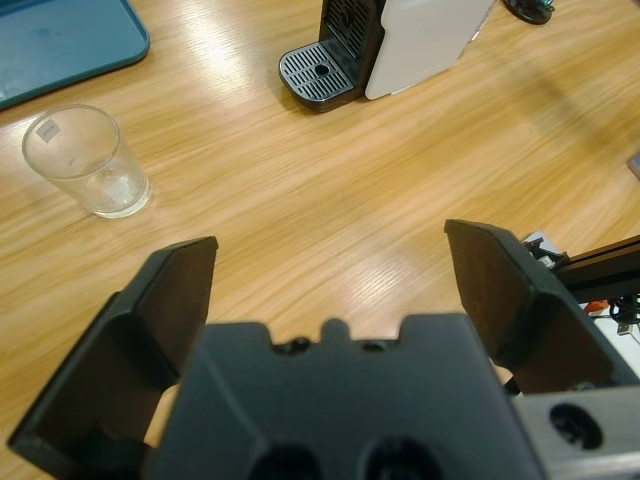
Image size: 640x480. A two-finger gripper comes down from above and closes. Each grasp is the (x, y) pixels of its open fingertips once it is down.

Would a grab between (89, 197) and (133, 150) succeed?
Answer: No

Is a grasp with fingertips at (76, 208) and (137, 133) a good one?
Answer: Yes

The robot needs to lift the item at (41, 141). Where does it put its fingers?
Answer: [[39, 186], [129, 129]]

